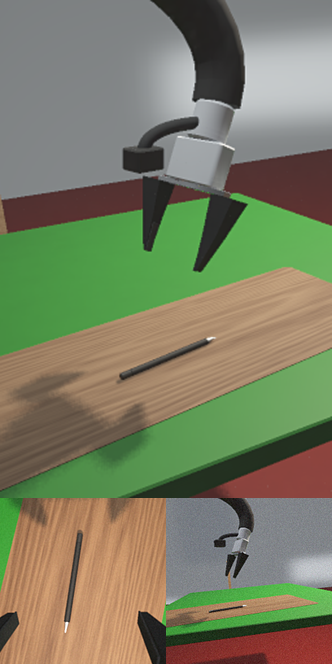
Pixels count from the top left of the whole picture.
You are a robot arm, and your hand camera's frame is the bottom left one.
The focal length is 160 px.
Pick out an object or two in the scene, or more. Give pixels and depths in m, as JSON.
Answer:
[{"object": "pen", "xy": [73, 580], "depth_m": 0.214}]

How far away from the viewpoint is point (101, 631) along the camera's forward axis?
22.2 centimetres

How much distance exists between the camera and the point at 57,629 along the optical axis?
0.223m

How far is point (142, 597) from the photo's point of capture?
8.69 inches

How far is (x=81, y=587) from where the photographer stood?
22.2cm

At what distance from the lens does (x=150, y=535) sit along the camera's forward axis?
0.220 metres

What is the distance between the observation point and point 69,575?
0.729 feet

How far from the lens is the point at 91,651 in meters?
0.223
